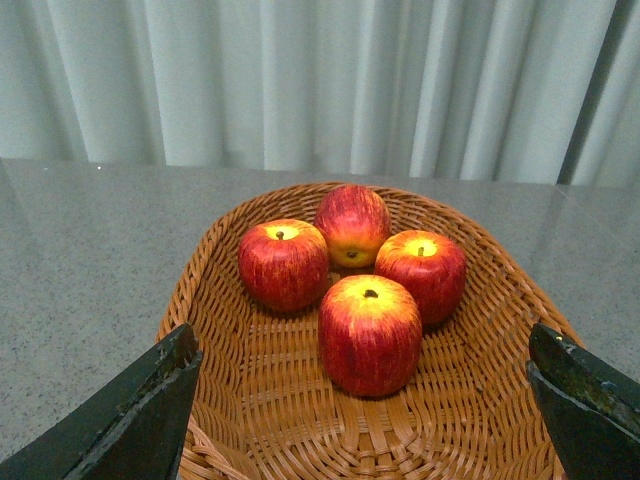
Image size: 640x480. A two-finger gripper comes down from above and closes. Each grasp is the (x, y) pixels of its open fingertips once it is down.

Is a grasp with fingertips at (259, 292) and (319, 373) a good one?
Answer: No

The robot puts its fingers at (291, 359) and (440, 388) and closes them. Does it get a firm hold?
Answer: No

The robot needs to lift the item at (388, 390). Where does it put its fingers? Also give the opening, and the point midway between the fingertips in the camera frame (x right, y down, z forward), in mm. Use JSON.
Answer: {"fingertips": [[301, 327], [437, 347]], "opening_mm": 88, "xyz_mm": [31, 59, 261]}

